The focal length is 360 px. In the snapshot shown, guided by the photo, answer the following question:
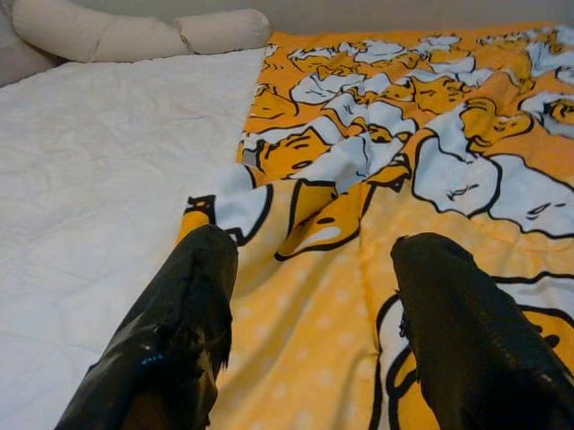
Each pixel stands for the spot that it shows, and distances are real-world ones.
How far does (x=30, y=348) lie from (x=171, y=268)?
0.961ft

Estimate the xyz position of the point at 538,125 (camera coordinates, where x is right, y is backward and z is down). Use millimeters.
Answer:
(348, -501, -117)

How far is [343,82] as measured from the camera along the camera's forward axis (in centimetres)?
74.8

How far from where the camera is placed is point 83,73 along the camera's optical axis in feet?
3.358

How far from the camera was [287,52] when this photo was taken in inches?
38.46

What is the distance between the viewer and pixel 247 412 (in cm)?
21.8

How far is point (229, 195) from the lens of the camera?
1.020 feet

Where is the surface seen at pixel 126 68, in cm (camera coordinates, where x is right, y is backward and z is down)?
(-45.6, -104.1, -40.7)

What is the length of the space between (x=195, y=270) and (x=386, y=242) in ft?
0.877

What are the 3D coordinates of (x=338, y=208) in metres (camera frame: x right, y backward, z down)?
(0.050, -0.346, -0.002)

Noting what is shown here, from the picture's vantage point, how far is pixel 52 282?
0.348m

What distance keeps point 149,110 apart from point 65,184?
28.2 centimetres

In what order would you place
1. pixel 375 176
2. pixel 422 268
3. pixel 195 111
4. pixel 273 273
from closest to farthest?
pixel 422 268, pixel 273 273, pixel 375 176, pixel 195 111

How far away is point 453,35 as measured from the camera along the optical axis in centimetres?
106.9

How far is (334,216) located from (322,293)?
85 millimetres

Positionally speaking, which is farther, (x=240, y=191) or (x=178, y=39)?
(x=178, y=39)

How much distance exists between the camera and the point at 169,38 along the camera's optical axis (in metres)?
1.131

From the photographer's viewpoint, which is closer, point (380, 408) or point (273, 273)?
point (380, 408)

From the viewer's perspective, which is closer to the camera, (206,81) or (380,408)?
(380,408)

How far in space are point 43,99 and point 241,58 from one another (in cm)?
49.8

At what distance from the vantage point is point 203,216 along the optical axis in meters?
0.296

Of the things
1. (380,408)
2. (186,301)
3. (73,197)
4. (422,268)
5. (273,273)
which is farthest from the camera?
(73,197)

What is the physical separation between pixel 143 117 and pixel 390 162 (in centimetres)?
50.7
